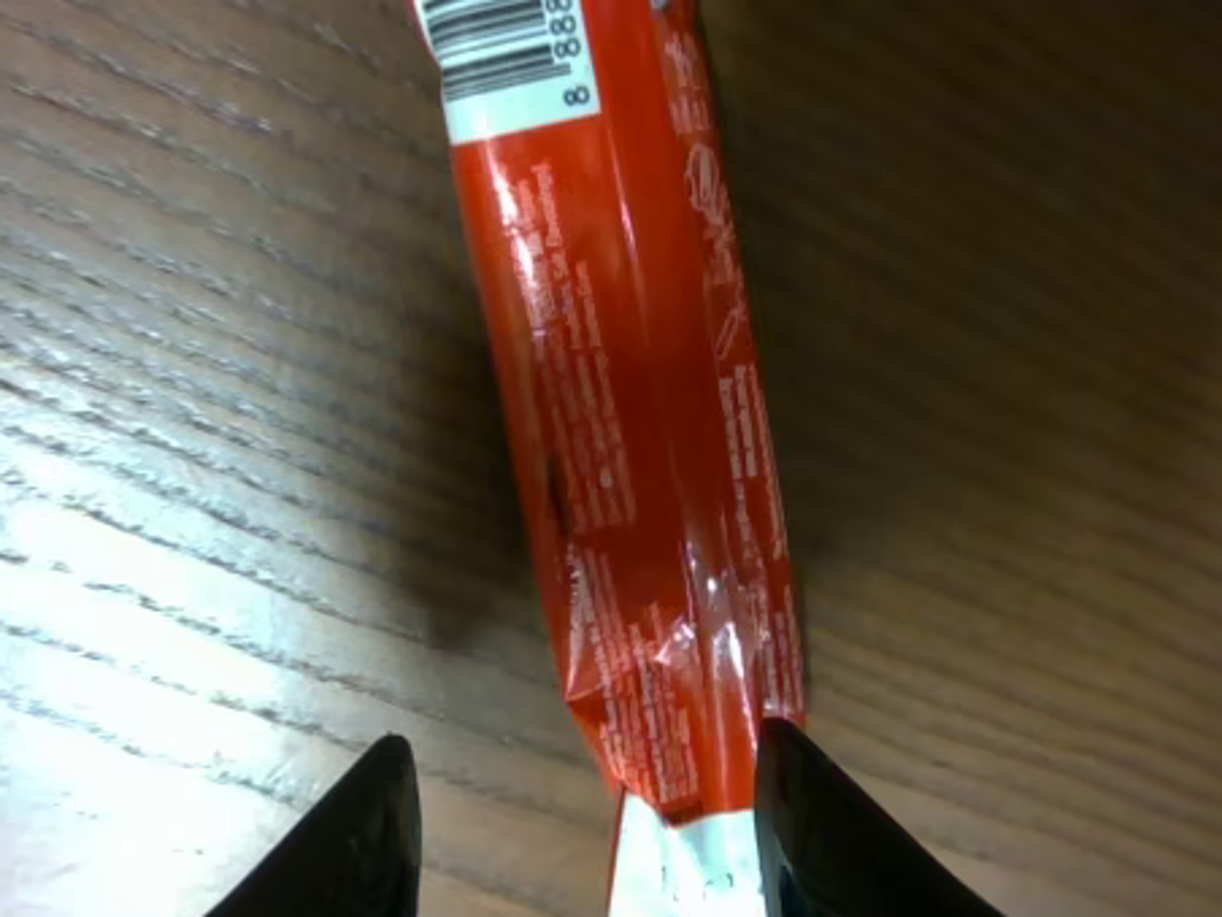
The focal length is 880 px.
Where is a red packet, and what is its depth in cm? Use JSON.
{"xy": [577, 85], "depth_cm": 8.4}
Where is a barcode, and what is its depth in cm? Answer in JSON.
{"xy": [509, 44], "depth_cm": 8.3}
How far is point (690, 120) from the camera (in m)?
0.088
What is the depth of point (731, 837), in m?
0.110
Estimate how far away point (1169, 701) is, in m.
0.136
